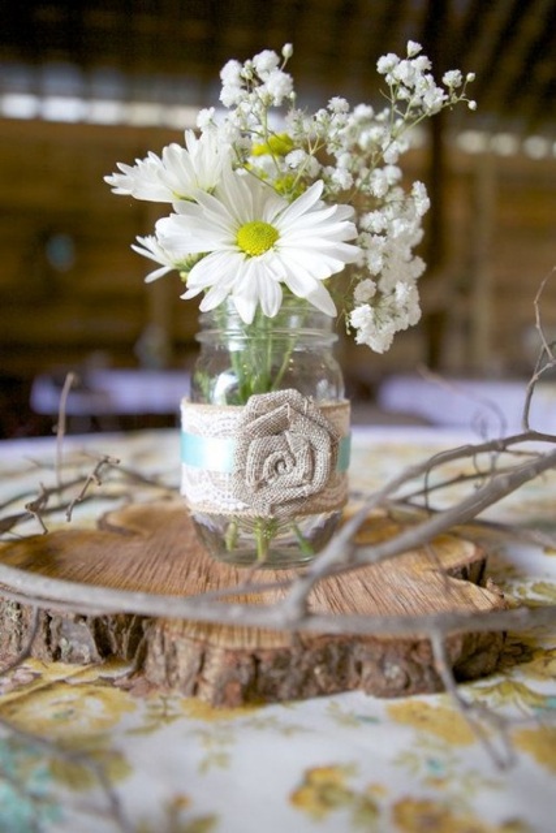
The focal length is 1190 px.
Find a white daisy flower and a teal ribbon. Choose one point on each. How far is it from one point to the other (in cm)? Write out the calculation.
White daisy flower: at (261, 245), depth: about 54.2 cm
Teal ribbon: at (225, 453), depth: about 59.0 cm
Gap across the image: about 9.8 cm
Depth gap = 59.0 - 54.2 = 4.8 cm
Total distance = sqrt(gap across the image^2 + depth gap^2) = sqrt(9.8^2 + 4.8^2) = 10.9 cm
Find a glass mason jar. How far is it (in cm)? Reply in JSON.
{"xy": [267, 436], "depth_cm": 57.4}
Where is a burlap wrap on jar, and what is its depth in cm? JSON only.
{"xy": [266, 456], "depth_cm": 57.5}
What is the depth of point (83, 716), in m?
0.498
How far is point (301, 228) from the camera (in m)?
0.538
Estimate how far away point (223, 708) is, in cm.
50.2
